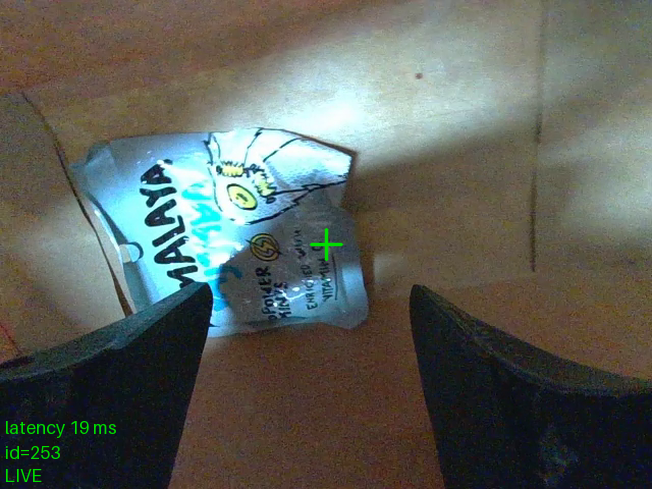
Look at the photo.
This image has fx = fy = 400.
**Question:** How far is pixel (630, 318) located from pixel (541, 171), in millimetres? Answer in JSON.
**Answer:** {"value_mm": 70}

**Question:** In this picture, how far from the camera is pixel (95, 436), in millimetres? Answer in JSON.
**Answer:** {"value_mm": 80}

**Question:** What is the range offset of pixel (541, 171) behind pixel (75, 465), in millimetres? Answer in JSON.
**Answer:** {"value_mm": 66}

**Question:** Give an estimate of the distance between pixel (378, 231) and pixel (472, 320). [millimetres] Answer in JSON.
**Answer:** {"value_mm": 59}

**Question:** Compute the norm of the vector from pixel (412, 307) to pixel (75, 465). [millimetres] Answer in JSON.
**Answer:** {"value_mm": 116}

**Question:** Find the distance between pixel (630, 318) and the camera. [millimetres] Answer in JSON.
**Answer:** {"value_mm": 153}

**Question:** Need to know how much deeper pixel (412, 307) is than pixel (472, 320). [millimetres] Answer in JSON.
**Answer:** {"value_mm": 49}

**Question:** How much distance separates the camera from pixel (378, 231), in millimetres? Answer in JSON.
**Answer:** {"value_mm": 156}

